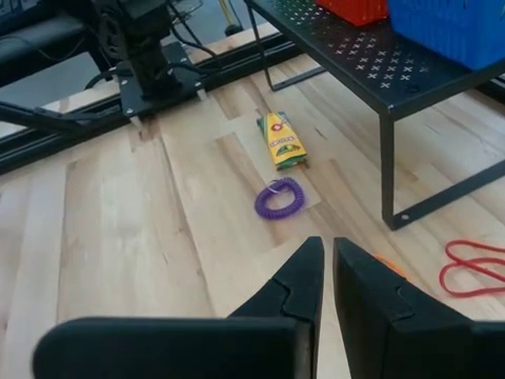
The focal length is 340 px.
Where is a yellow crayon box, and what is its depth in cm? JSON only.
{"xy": [287, 153], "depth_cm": 38.7}
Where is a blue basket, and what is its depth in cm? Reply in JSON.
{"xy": [475, 31], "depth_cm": 19.6}
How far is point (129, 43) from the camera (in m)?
0.456
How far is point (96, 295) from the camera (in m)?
0.320
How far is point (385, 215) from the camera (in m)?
0.305
